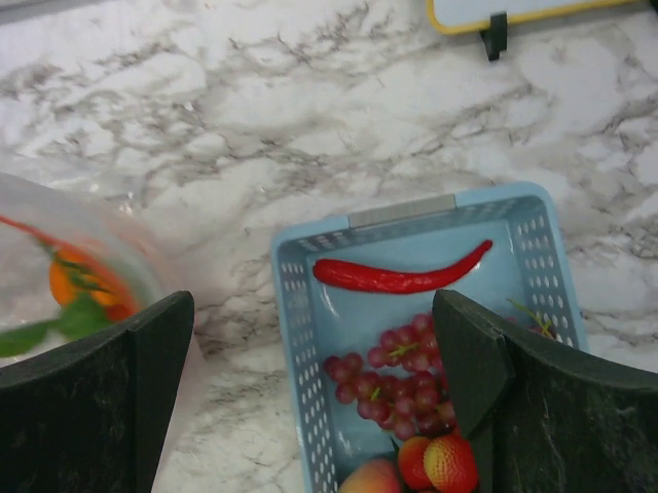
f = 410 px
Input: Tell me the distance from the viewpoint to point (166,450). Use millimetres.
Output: 402 mm.
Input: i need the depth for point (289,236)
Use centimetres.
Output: 31.2 cm.
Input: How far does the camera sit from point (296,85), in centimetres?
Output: 41.0 cm.
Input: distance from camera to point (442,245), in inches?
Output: 14.6 in.
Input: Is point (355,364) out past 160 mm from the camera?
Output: Yes.
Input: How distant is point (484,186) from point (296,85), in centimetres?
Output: 21.1 cm.
